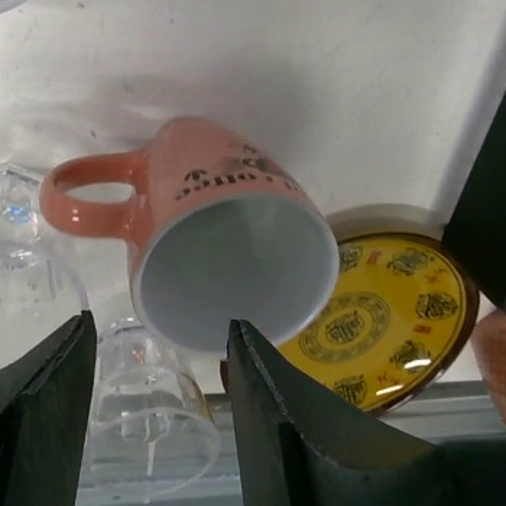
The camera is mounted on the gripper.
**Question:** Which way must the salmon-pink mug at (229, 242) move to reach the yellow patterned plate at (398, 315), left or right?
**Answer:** right

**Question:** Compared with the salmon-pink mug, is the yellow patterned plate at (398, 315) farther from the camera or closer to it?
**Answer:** farther

